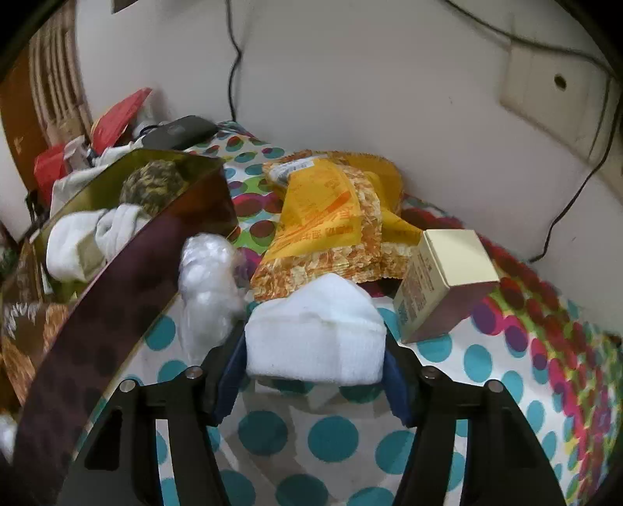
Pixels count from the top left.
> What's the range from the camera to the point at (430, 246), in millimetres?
88 mm, roughly.
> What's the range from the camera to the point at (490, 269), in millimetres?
78 mm, roughly.
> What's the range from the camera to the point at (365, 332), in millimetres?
85 mm, roughly.
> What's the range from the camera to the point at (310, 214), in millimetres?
136 mm, roughly.
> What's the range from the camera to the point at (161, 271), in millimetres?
125 mm, roughly.
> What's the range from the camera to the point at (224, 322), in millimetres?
101 mm, roughly.
